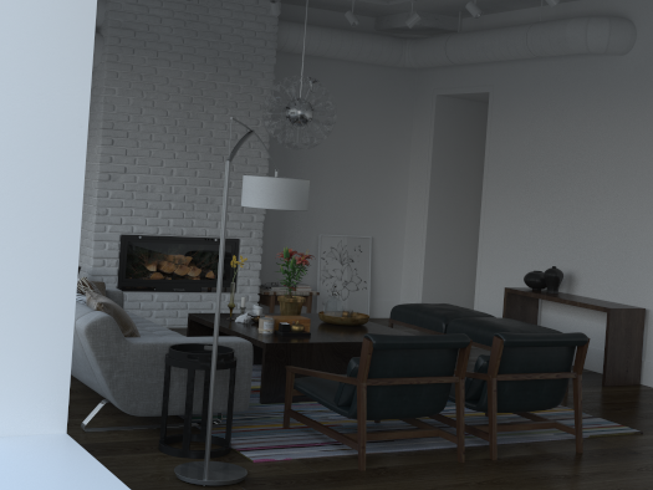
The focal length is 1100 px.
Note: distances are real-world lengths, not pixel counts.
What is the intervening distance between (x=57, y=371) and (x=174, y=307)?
6624 mm

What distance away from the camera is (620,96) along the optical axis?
9.21 m

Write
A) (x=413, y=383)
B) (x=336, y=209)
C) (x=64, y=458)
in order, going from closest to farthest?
(x=64, y=458) < (x=413, y=383) < (x=336, y=209)

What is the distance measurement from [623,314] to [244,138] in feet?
14.1

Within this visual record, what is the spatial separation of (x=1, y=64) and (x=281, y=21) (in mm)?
7418

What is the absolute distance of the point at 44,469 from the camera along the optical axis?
326 centimetres

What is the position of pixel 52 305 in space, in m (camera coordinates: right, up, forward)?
(-0.89, -0.19, 3.63)

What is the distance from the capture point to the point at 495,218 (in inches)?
420

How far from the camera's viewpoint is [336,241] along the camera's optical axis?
11.7 meters

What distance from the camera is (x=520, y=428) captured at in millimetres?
6495

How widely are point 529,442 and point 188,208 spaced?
4.64 meters

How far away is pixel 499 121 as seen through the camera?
1067 centimetres

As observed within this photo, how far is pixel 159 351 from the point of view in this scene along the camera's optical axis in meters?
6.04

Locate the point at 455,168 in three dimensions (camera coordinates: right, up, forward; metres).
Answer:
(1.40, 0.83, 11.86)

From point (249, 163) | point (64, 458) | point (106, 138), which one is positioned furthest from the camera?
point (249, 163)

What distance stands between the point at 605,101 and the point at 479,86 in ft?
6.13

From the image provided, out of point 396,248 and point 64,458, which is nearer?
point 64,458

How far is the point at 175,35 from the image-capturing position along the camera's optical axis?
32.9 feet

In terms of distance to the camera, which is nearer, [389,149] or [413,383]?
[413,383]

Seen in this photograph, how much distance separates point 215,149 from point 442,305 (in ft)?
8.62

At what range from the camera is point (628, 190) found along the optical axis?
9093 millimetres

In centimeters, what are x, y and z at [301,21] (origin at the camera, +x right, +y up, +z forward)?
(-26, 230, 1127)

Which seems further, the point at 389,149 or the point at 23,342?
the point at 389,149
